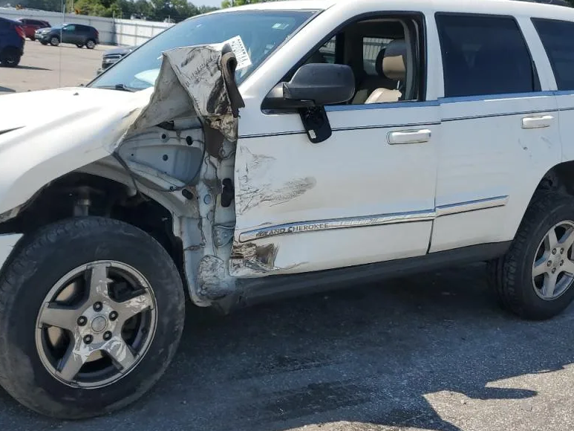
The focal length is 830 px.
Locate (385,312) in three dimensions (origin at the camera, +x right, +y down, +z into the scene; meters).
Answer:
(0.62, 0.62, 5.37)

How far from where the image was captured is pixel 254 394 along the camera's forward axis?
3.96 metres

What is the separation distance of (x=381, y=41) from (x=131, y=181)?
1983 mm

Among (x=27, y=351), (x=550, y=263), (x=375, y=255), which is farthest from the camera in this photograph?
(x=550, y=263)

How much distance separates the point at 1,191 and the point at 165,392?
1289mm

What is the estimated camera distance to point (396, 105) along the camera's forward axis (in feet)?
14.6

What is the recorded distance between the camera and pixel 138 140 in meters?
3.66

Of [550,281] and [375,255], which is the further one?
[550,281]

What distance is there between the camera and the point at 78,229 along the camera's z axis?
135 inches

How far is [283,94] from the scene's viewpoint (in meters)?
3.87

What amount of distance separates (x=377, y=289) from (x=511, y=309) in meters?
0.90

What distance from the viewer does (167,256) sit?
368cm

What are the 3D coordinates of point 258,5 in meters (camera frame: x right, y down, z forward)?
(-0.17, -1.21, 4.85)

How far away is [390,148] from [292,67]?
2.35ft

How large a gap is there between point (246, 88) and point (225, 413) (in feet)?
4.89

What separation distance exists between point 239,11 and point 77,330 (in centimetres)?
227

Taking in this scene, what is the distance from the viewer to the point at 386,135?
14.3 ft

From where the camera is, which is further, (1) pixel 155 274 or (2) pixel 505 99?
(2) pixel 505 99

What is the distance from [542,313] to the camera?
5.47 meters

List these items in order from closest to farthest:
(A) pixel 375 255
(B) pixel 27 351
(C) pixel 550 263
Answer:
1. (B) pixel 27 351
2. (A) pixel 375 255
3. (C) pixel 550 263

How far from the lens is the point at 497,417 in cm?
401

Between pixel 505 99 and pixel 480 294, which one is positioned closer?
pixel 505 99

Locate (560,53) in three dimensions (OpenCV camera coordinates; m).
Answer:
(1.74, -1.04, 5.51)
